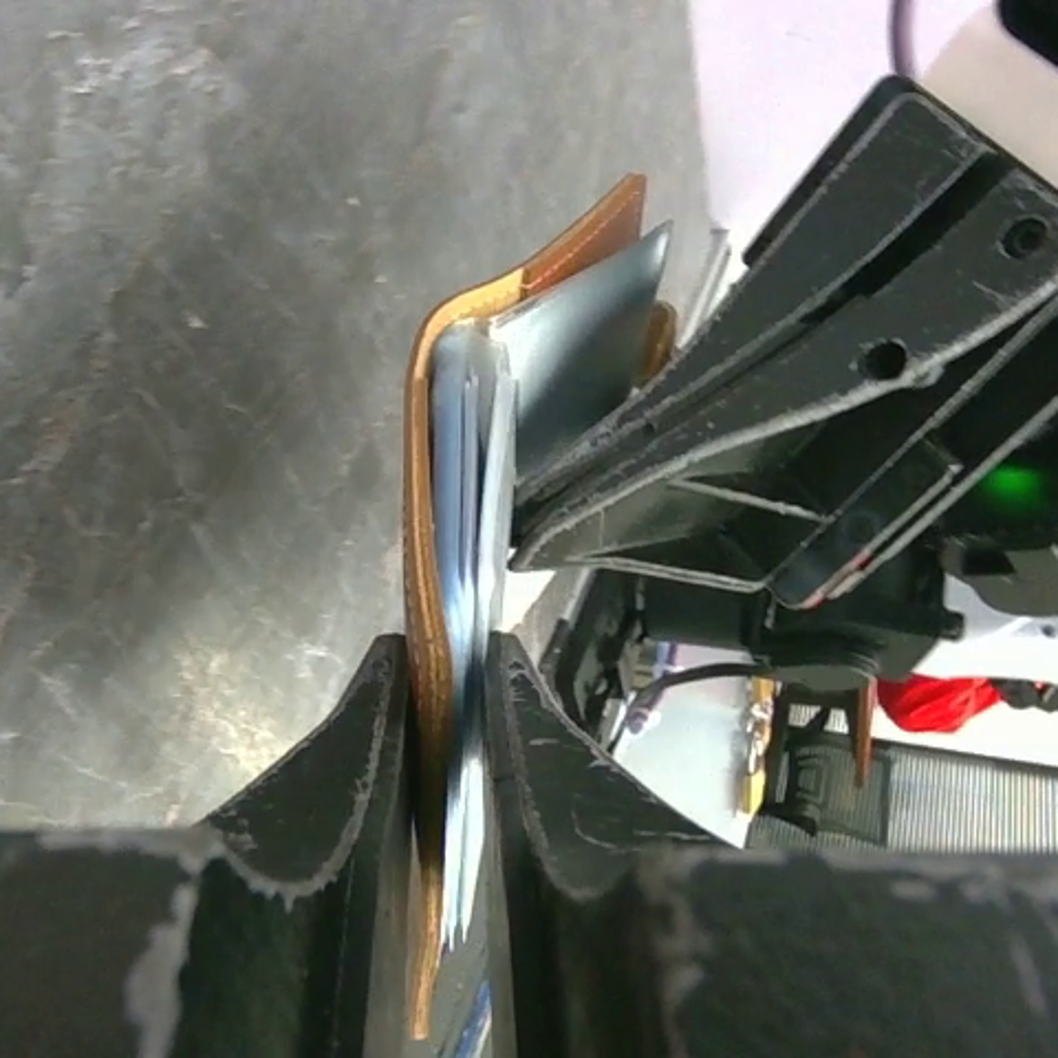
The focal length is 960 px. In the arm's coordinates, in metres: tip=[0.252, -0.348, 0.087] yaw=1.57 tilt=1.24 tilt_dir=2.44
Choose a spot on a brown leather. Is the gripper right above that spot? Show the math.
Brown leather: pixel (605, 232)
Going straight down, the gripper lands at: (92, 615)
Offset right in the image ~ 0.056 m
Offset up in the image ~ 0.075 m
Image right, in the arm's axes = (cos(yaw), sin(yaw)) = (cos(1.57), sin(1.57)) = (0.001, 1.000)
Image up, in the arm's axes = (-sin(yaw), cos(yaw)) = (-1.000, 0.001)
Move = offset right * image right + offset up * image up = 0.056 * (0.001, 1.000) + 0.075 * (-1.000, 0.001) = (-0.075, 0.056) m
New position = tip + move = (0.252, -0.348) + (-0.075, 0.056) = (0.177, -0.292) m
Length of the move = sqrt((-0.075)**2 + 0.056**2) = 0.094 m
Lined up (within 0.02 m)? 0.094 >= 0.02, so no
